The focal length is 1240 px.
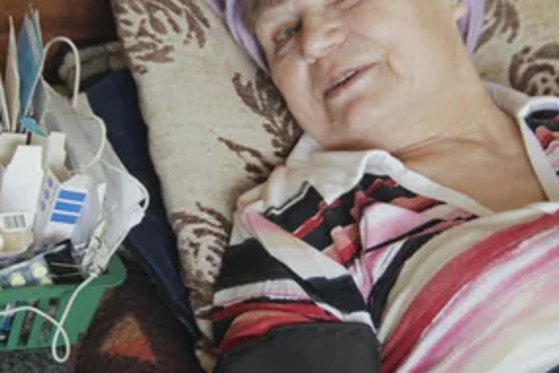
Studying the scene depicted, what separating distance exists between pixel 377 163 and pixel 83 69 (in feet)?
1.46

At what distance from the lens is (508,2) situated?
177 cm

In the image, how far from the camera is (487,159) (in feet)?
4.72

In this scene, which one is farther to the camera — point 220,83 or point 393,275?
point 220,83

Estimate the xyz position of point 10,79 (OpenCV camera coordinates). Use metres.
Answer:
(-0.27, -0.11, 1.23)

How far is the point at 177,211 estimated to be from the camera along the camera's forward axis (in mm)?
1384

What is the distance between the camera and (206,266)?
1.34 meters

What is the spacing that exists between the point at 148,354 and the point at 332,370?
24cm

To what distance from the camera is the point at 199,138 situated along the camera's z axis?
4.75 ft

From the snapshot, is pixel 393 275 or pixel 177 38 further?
pixel 177 38

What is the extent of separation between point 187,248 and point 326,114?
22 cm

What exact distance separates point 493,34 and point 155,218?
0.61 meters

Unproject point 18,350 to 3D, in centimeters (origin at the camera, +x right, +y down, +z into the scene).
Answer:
(-25, 16, 121)

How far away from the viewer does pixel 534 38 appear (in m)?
1.76

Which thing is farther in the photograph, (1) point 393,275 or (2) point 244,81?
(2) point 244,81

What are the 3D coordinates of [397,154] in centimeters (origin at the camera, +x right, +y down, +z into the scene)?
(14, -4, 144)

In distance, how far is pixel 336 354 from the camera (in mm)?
1152

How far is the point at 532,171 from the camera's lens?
1.45 meters

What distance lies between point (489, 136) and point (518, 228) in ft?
0.75

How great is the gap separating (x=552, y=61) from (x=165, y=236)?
0.66 meters

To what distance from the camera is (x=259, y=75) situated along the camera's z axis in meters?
1.55
